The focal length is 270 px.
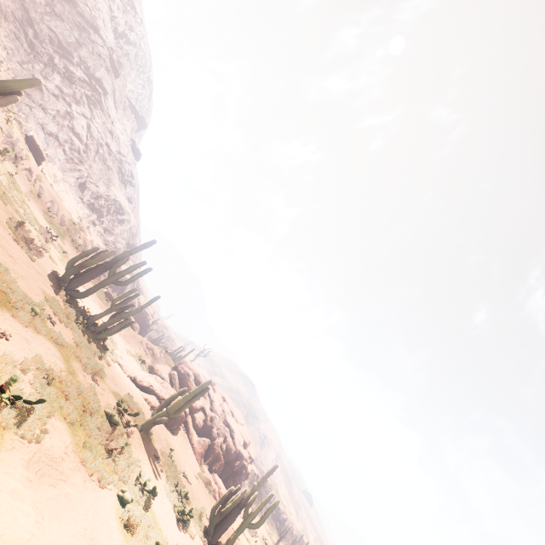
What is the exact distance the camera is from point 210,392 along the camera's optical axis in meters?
26.7

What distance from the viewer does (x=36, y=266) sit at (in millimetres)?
12789

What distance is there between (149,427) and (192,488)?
17.3 ft

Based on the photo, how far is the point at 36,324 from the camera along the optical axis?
26.3ft

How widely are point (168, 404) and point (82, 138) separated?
141 ft

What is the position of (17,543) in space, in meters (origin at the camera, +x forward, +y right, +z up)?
(3.59, -3.36, -3.57)

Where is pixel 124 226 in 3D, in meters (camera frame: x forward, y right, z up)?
(46.38, -25.14, 7.75)

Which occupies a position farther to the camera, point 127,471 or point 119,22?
point 119,22

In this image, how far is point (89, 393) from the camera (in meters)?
8.61

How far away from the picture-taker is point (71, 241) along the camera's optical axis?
84.1ft

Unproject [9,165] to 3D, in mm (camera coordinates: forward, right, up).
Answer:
(19562, -18859, 7672)

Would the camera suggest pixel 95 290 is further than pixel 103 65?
No

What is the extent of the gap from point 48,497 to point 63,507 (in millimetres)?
411

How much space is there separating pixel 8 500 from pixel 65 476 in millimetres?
1734

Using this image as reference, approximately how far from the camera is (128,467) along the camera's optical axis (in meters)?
8.30

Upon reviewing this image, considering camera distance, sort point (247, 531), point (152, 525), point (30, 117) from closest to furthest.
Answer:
1. point (152, 525)
2. point (247, 531)
3. point (30, 117)

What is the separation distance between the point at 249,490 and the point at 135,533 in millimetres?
7338

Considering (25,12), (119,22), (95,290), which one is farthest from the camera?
(119,22)

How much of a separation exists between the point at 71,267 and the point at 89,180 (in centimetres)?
3232

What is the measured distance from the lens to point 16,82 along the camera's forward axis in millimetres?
11398

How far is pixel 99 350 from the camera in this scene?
1287cm

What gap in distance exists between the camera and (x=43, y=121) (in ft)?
108

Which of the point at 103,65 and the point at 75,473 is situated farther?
the point at 103,65
